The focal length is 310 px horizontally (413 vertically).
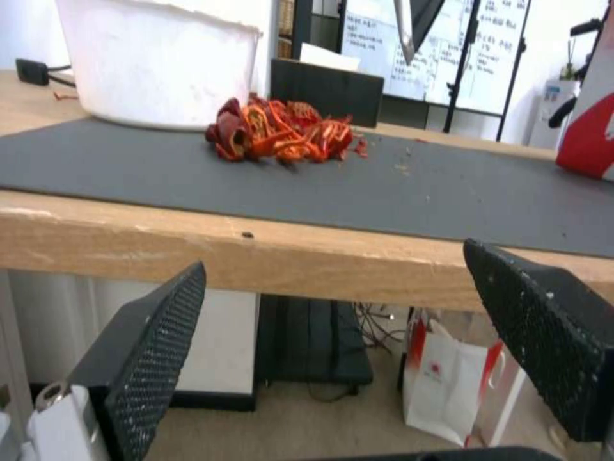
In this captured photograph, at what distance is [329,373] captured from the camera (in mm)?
1126

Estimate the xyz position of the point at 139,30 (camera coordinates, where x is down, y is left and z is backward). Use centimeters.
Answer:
(-13.8, 15.3, -28.1)

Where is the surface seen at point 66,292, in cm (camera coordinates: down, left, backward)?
(11.9, 63.7, -80.9)

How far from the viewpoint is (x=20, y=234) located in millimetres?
140

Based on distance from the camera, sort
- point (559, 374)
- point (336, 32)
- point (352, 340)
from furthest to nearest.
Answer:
point (336, 32)
point (352, 340)
point (559, 374)

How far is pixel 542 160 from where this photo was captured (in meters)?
0.598

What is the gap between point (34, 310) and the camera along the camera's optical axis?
0.825m

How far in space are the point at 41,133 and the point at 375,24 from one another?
2443 millimetres

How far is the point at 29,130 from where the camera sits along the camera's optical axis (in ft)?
0.826

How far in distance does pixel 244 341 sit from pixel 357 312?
72.6 centimetres

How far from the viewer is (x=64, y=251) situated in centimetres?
14.3

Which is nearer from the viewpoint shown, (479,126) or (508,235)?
(508,235)

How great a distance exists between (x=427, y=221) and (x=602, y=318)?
0.439ft

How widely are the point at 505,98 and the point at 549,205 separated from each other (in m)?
2.815

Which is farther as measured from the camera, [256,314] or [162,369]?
[256,314]

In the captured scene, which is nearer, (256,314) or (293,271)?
(293,271)

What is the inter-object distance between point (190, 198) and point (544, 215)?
27.8 centimetres

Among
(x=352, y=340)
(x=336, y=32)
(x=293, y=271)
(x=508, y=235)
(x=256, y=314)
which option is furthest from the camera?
(x=336, y=32)

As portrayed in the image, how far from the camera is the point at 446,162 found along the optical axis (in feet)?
1.344

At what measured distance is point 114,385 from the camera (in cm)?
6.6

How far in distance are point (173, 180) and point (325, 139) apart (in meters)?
0.152

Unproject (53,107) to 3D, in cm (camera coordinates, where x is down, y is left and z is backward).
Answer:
(-11.1, 29.9, -36.1)

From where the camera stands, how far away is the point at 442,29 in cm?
235.6
